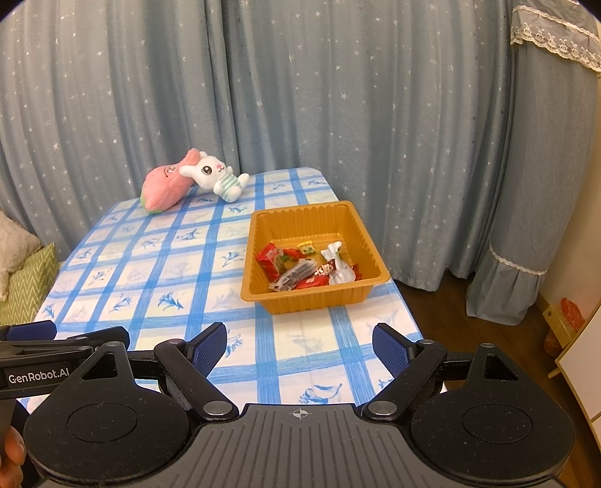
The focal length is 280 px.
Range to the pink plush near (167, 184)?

approximately 737 mm

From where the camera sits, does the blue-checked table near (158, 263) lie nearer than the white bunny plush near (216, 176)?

yes

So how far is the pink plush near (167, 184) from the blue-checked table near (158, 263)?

approximately 285 mm

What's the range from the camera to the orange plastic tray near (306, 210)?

approximately 589 mm

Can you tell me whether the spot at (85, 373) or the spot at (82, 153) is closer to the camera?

the spot at (85, 373)

